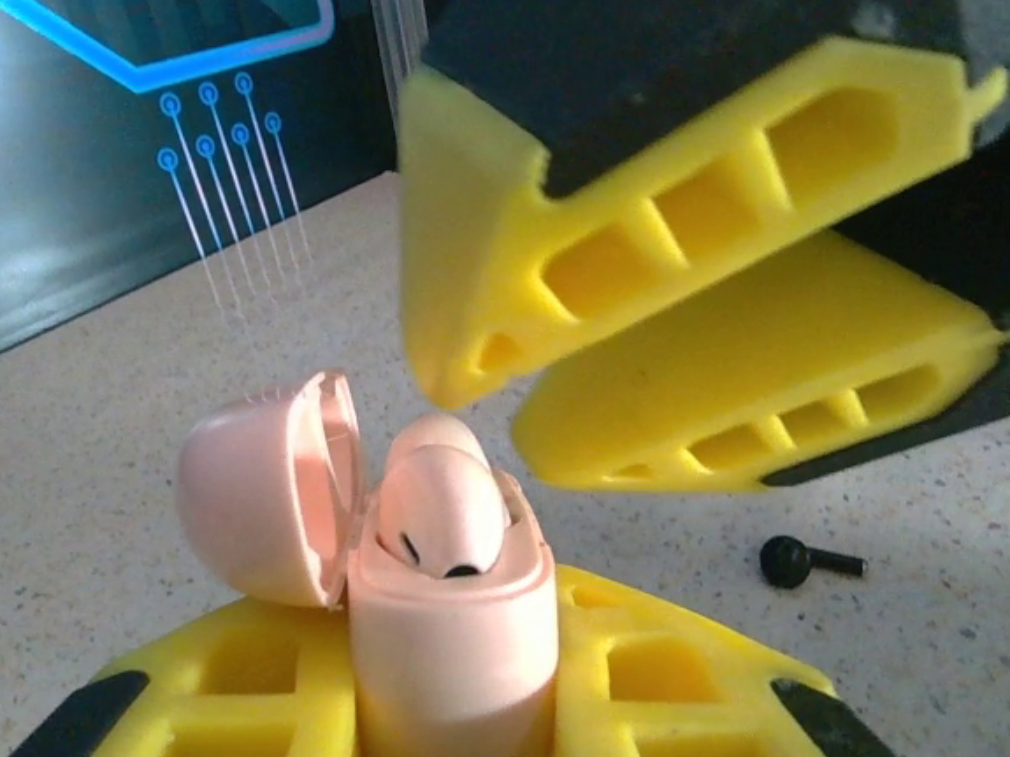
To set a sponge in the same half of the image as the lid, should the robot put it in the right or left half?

left

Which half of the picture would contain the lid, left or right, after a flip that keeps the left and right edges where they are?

left

